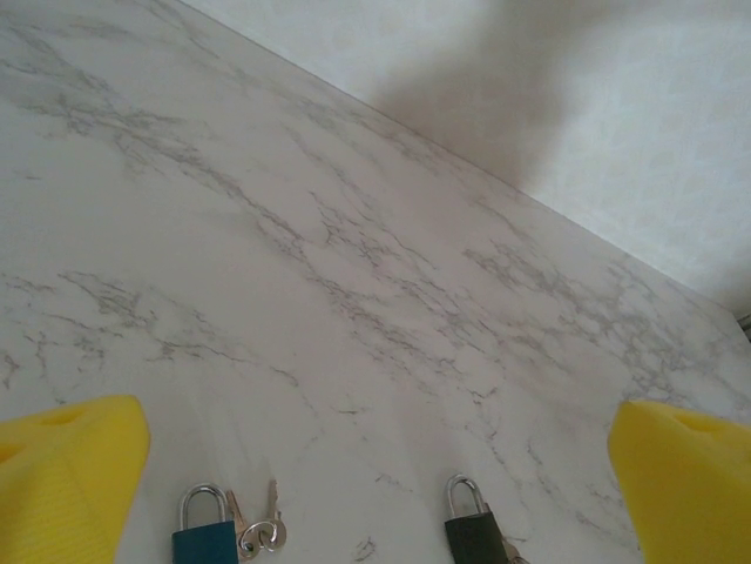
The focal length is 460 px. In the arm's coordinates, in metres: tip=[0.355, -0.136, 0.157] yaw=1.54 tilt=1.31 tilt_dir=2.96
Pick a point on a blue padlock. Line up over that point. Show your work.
Blue padlock: at (209, 543)
Where the gripper would land: (205, 553)
Error right in the picture ~ 0.001 m
Error up in the picture ~ 0.004 m
Picture right, in the arm's axes = (cos(yaw), sin(yaw)) = (cos(1.54), sin(1.54)) = (0.031, 1.000)
Picture up, in the arm's axes = (-sin(yaw), cos(yaw)) = (-1.000, 0.031)
Move = error right * picture right + error up * picture up = 0.001 * (0.031, 1.000) + 0.004 * (-1.000, 0.031) = (-0.004, 0.001) m
Target = tip + move = (0.355, -0.136) + (-0.004, 0.001) = (0.351, -0.135) m
Distance to move = sqrt((-0.004)**2 + 0.001**2) = 0.004 m
Already lined up (within 0.02 m)? 0.004 < 0.02, so yes
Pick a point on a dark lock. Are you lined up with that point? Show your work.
Dark lock: at (475, 539)
Where the gripper would land: (205, 553)
Error right in the picture ~ 0.139 m
Error up in the picture ~ 0.023 m
Picture right, in the arm's axes = (cos(yaw), sin(yaw)) = (cos(1.54), sin(1.54)) = (0.031, 1.000)
Picture up, in the arm's axes = (-sin(yaw), cos(yaw)) = (-1.000, 0.031)
Move = error right * picture right + error up * picture up = 0.139 * (0.031, 1.000) + 0.023 * (-1.000, 0.031) = (-0.019, 0.140) m
Target = tip + move = (0.355, -0.136) + (-0.019, 0.140) = (0.336, 0.004) m
Distance to move = sqrt((-0.019)**2 + 0.140**2) = 0.141 m
Lined up (within 0.02 m)? 0.141 >= 0.02, so no
